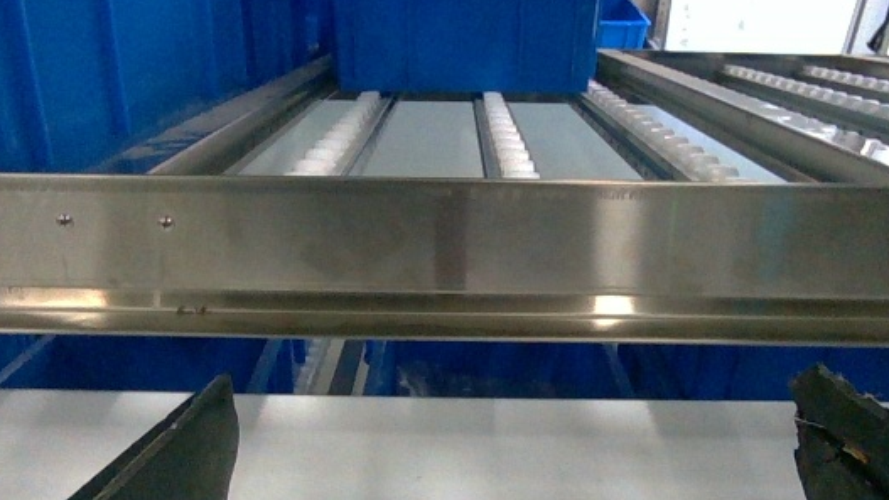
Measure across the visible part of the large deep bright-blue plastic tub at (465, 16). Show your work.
Real size ~ 31.1 cm
Edge pixels: (334, 15), (595, 17)
Apparent size = sqrt((595 - 334)**2 + (17 - 15)**2) = 261 px
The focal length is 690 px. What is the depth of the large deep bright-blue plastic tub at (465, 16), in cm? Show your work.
Depth = focal length * real size / apparent size = 690 * 31.1 / 261 = 82.2 cm
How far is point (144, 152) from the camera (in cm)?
41.2
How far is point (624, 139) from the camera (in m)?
0.696
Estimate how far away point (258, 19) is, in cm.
78.6
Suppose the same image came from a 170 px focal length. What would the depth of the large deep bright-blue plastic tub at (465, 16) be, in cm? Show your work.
Depth = focal length * real size / apparent size = 170 * 31.1 / 261 = 20.3 cm
